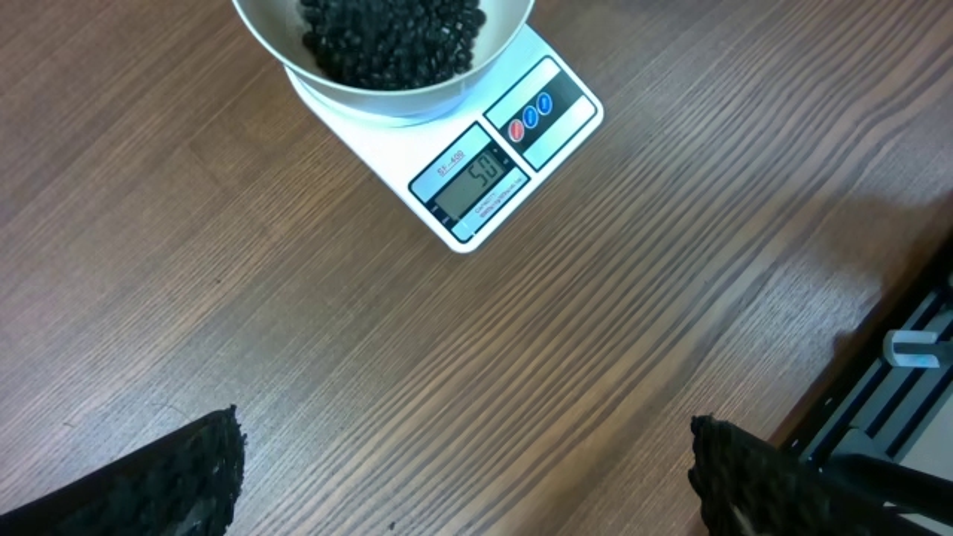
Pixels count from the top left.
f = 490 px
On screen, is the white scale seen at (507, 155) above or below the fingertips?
Above

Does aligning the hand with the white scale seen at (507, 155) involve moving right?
Yes

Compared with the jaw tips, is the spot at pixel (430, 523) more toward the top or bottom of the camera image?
Bottom

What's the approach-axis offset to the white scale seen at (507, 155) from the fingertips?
10.4 in

